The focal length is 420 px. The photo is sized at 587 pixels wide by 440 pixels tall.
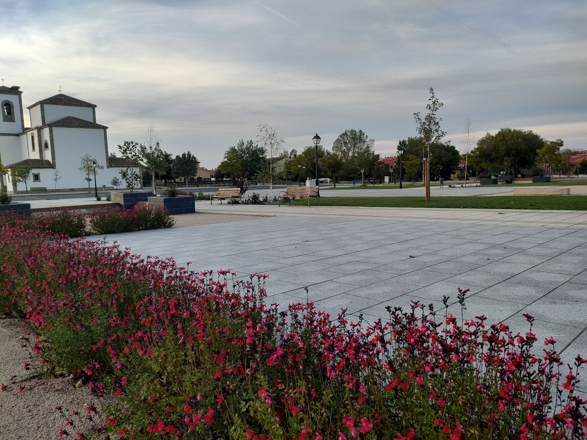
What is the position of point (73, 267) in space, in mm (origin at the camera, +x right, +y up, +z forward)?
(-2521, -549, 4840)

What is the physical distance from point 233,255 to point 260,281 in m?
2.25

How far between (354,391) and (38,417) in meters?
2.19

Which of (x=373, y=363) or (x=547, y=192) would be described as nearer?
(x=373, y=363)

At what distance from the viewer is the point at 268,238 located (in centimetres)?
994

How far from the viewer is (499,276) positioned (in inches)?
225

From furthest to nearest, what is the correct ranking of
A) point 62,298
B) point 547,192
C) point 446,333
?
point 547,192 > point 62,298 > point 446,333

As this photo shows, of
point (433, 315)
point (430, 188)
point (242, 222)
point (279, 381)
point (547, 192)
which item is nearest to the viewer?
point (279, 381)

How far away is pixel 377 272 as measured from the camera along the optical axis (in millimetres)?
6156

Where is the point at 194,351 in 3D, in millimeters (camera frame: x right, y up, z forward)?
(-595, -796, 2547)

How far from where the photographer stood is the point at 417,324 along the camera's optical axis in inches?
154

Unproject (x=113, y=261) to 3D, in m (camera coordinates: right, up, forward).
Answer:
(-2.16, -0.49, 5.07)

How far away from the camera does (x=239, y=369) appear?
230 cm

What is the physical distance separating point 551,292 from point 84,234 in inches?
429

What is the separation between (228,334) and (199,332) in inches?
10.3

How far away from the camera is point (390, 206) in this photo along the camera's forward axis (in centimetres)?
1786

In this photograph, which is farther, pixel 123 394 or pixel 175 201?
pixel 175 201

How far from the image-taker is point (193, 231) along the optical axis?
11844 mm

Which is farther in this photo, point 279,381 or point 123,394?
point 123,394

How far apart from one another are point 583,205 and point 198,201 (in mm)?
20882

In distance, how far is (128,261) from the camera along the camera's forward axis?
5547 millimetres

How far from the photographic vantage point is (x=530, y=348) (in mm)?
3418

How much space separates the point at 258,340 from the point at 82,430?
1265 mm
